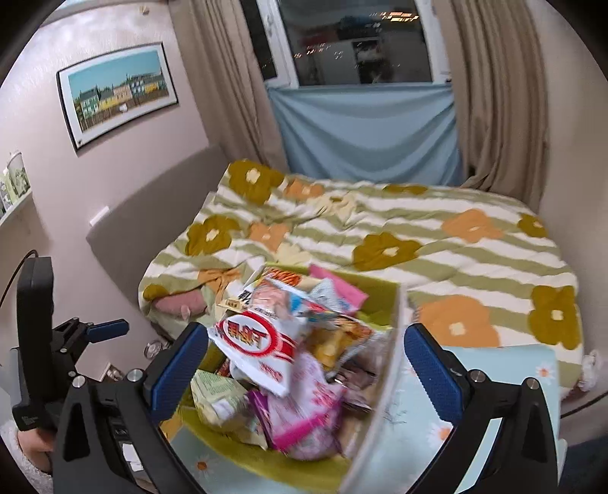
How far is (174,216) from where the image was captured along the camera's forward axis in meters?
1.151

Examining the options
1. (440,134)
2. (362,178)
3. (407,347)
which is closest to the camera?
(407,347)

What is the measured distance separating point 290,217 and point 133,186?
0.897 meters

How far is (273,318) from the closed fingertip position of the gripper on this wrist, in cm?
8.6

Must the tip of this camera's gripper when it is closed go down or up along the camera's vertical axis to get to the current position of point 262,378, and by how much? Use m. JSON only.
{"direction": "down", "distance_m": 0.073}

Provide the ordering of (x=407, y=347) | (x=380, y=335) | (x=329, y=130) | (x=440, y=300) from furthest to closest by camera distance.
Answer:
(x=329, y=130), (x=440, y=300), (x=380, y=335), (x=407, y=347)

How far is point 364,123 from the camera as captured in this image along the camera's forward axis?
1249 millimetres

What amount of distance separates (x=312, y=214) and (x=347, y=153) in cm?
66.0

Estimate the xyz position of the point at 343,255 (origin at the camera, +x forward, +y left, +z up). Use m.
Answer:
(0.857, -0.144, 0.012)

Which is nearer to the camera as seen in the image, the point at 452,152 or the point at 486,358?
the point at 486,358

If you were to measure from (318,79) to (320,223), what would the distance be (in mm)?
981

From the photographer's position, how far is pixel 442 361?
0.077 m

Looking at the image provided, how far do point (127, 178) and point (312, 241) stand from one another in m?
1.043

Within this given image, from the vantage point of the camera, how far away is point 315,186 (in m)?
1.252

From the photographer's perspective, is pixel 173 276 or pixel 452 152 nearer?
pixel 173 276

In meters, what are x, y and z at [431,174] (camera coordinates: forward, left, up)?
(1.300, -0.837, 0.557)

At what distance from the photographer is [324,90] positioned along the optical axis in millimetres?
1172

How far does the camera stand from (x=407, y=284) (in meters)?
0.681

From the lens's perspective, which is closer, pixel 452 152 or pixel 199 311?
pixel 199 311

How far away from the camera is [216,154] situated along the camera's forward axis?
4.633 ft

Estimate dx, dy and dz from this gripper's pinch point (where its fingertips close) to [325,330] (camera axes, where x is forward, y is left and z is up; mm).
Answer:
(138, -23, -48)

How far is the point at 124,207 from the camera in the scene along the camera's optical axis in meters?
0.889

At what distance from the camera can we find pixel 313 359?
0.238 metres

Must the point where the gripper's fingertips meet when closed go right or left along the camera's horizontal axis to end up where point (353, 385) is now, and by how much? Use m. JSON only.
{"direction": "right", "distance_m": 0.064}

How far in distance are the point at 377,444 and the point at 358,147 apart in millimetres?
1524

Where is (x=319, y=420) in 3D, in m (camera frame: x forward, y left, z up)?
(0.201, -0.016, -0.169)

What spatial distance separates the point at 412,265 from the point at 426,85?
1101mm
